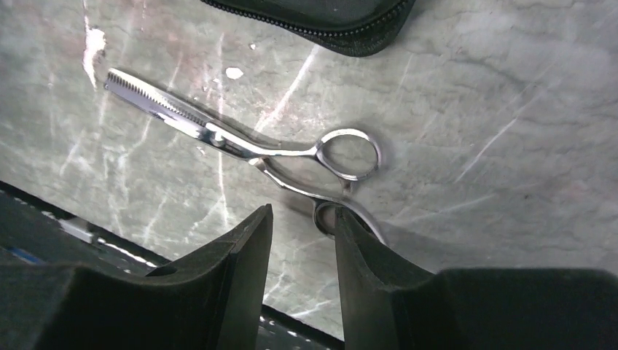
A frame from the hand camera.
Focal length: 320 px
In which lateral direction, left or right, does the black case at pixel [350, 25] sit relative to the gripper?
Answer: The black case at pixel [350, 25]? right.
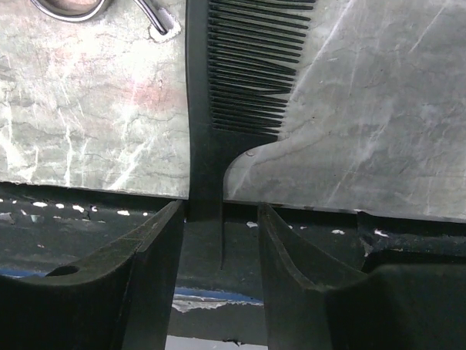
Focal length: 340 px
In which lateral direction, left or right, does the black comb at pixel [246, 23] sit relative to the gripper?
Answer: The black comb at pixel [246, 23]? right.
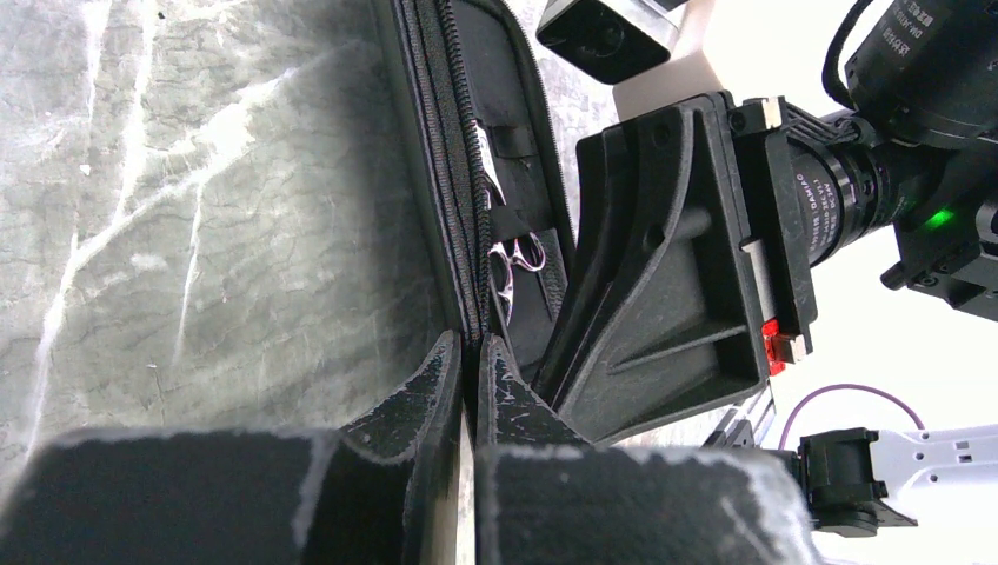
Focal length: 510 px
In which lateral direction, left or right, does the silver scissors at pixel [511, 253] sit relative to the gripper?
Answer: The silver scissors at pixel [511, 253]? right.
